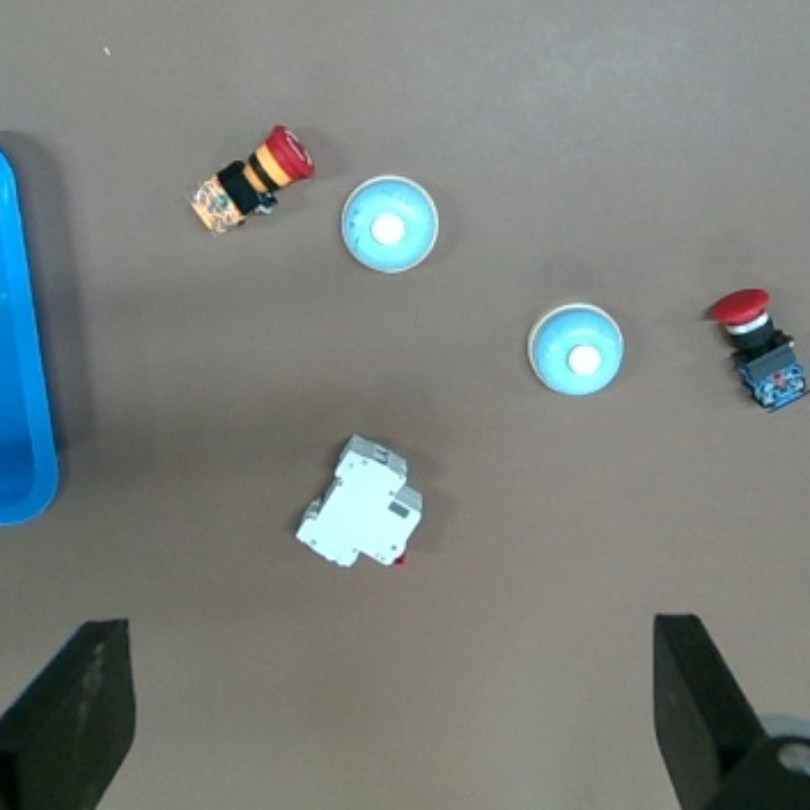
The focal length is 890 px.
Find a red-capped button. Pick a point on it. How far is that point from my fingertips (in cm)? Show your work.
Where the fingertips would meet: at (391, 634), depth ≈ 16.4 cm
Red-capped button: at (744, 306), depth ≈ 58.7 cm
Ahead = object depth - fingertip depth = 58.7 - 16.4 = 42.3 cm
Right of the fingertips ≈ 20.5 cm
Down from the fingertips ≈ -6.3 cm
Distance = √(ahead² + right² + down²) = √(42.3² + 20.5² + (-6.3)²) = 47.4 cm
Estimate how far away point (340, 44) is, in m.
0.578
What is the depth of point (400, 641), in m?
0.654
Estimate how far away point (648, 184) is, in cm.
59.7
